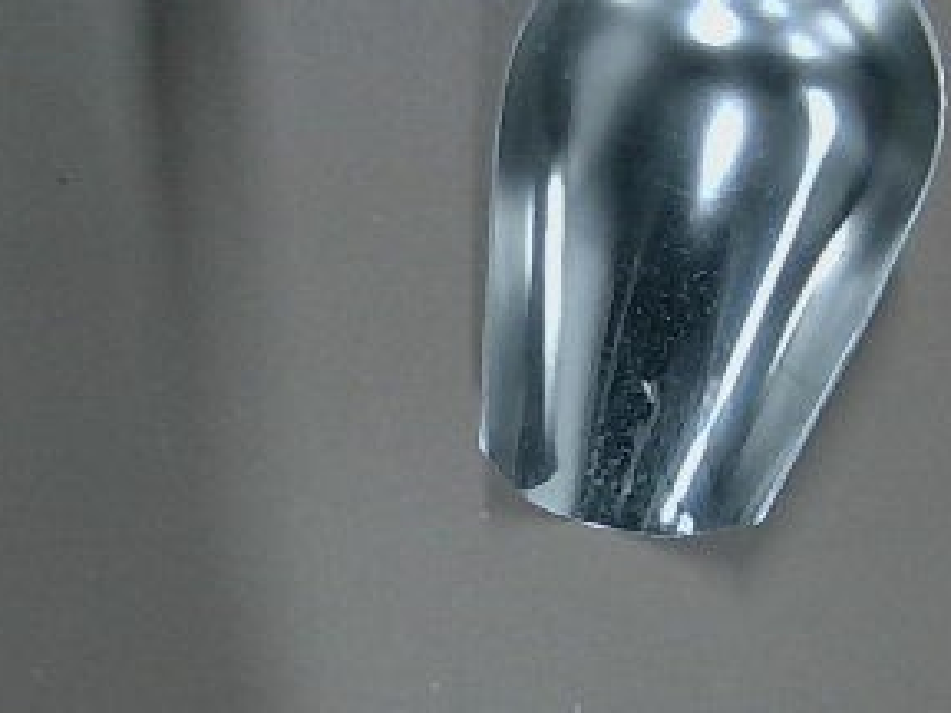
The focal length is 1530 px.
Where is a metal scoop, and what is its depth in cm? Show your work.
Location: (721, 130)
Edge pixels: (509, 67), (939, 139)
Apparent size = √((939 - 509)² + (139 - 67)²) = 436 px
Actual size ≈ 9.6 cm
Depth = focal length · actual size / apparent size = 1530 · 9.6 / 436 = 33.7 cm
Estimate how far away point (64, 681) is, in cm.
37.9
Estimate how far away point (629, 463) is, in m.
0.359
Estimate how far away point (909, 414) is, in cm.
37.7
